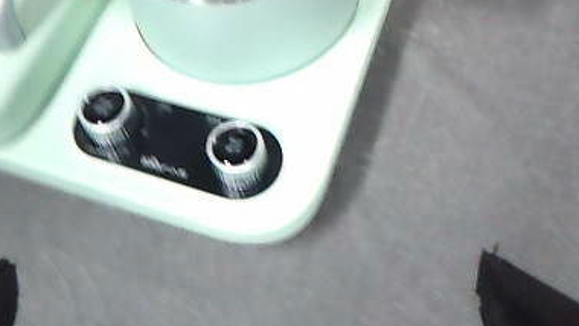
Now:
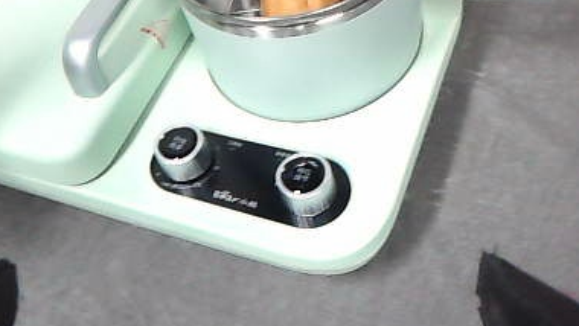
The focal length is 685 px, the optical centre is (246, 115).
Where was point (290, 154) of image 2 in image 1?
[221, 121]
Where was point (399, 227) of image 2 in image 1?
[329, 197]
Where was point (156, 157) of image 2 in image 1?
[80, 121]
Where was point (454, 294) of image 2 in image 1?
[379, 261]
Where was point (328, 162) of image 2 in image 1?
[260, 131]
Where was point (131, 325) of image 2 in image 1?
[53, 290]
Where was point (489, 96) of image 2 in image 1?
[420, 58]
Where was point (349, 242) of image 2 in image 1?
[279, 216]
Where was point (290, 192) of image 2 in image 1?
[220, 163]
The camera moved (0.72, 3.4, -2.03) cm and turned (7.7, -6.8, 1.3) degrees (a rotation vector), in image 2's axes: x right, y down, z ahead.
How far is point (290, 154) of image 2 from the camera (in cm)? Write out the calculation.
In image 1: (221, 121)
Lens distortion: small
Without the rotation = (221, 121) rotated by (-7.7, 6.8, -1.3) degrees = (304, 214)
Parallax in y = 214 − 154 = 60 px
Pixels from centre = 214 − 115 = 99 px
Depth = (focal length × move down − pixels from centre × move ahead) ÷ parallax = (685 × 3.4 − 99 × (-2.03)) ÷ 60 = (2329 − (-200.97)) ÷ 60 = 2529.97 ÷ 60 = 42.2 cm
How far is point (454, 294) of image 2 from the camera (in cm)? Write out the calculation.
In image 1: (379, 261)
Lens distortion: small
Without the rotation = (379, 261) rotated by (-7.7, 6.8, -1.3) degrees = (478, 363)
Parallax in y = 363 − 294 = 69 px
Pixels from centre = 363 − 115 = 248 px
Depth = (focal length × move down − pixels from centre × move ahead) ÷ parallax = (685 × 3.4 − 248 × (-2.03)) ÷ 69 = (2329 − (-503.44)) ÷ 69 = 2832.44 ÷ 69 = 41.0 cm
